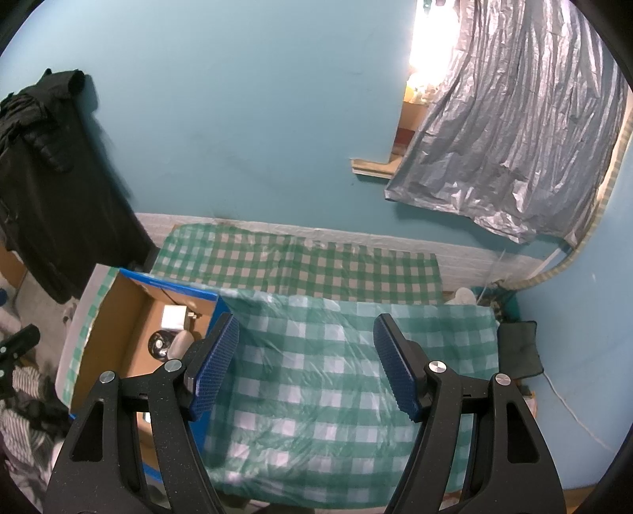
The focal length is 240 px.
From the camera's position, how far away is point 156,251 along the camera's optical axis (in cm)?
115.7

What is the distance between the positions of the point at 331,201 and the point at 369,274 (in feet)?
0.984

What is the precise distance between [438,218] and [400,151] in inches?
11.29

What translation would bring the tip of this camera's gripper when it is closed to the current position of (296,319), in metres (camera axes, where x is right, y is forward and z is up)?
(-0.019, 0.303, -0.079)

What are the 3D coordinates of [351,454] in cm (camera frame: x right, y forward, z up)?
(7.2, 29.1, -31.9)

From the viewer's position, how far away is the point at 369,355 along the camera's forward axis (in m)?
0.392

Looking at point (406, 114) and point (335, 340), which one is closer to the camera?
point (335, 340)

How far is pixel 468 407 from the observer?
2.43 inches

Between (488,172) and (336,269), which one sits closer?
(488,172)

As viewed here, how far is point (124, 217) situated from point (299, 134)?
3.026ft

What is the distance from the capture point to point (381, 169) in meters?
0.634

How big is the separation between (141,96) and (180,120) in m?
0.177

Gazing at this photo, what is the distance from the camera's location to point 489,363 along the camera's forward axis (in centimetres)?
35.2

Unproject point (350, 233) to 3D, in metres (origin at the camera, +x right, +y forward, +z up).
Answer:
(0.166, 0.912, 0.082)

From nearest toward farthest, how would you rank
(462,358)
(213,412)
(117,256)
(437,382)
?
(437,382) → (213,412) → (462,358) → (117,256)

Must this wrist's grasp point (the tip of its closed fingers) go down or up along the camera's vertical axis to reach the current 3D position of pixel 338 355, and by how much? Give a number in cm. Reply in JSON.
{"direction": "down", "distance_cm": 13.6}

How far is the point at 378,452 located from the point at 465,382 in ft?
1.164

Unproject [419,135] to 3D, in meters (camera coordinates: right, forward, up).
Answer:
(0.273, 0.491, 0.290)

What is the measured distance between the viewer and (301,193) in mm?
795

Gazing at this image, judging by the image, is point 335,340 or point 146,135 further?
point 146,135

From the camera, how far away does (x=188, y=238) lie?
0.957 metres

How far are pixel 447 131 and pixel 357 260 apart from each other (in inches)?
22.05

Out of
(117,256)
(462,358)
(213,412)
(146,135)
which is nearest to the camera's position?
(213,412)

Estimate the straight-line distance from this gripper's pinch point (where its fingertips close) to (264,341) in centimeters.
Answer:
30.9

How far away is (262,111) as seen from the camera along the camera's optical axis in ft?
1.843

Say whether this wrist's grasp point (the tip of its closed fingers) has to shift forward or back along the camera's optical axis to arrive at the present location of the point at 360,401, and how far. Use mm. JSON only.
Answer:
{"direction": "forward", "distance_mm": 216}

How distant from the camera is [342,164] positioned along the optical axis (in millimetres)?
676
